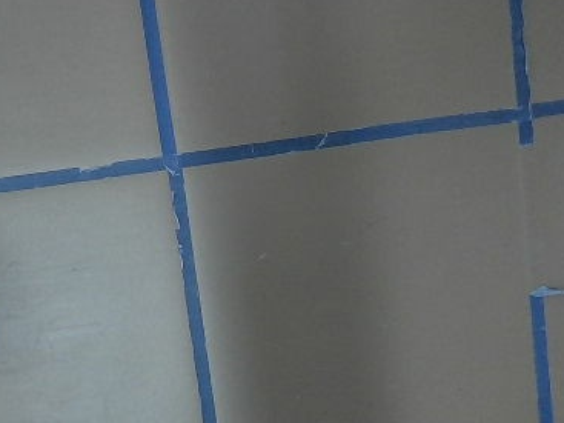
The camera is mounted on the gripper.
Checking: how far is point (199,229) from my camera right now in millimetres?
Answer:
approximately 488 mm
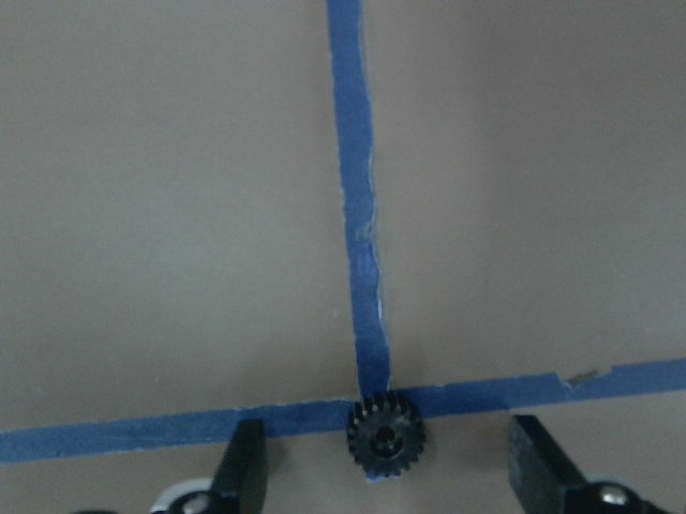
Checking: how far is point (546,21) from my camera right now in millimetres?
Answer:
approximately 137 mm
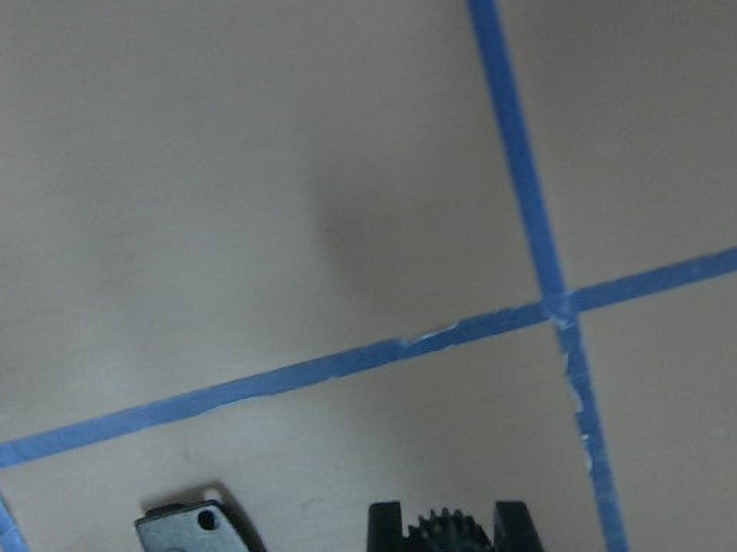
Checking: how far is point (554,523) from my camera right now in millimetres?
Answer:
approximately 271 mm
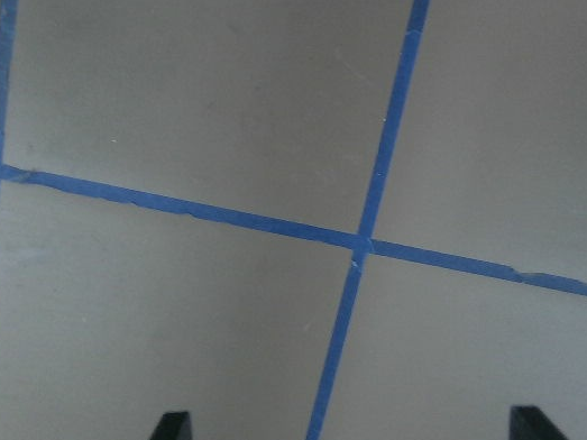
Checking: how far is point (235,222) from my camera right now in millimetres?
Answer:
approximately 339 mm
